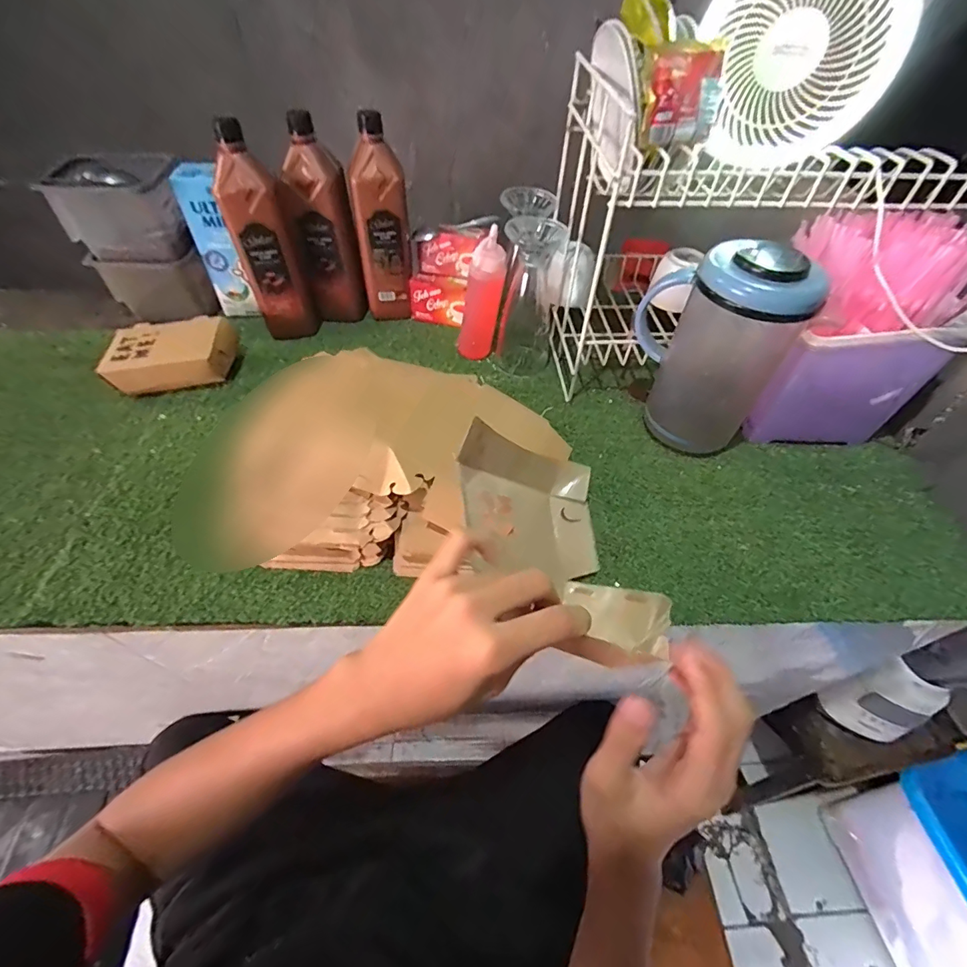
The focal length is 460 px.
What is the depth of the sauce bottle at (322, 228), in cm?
66.0
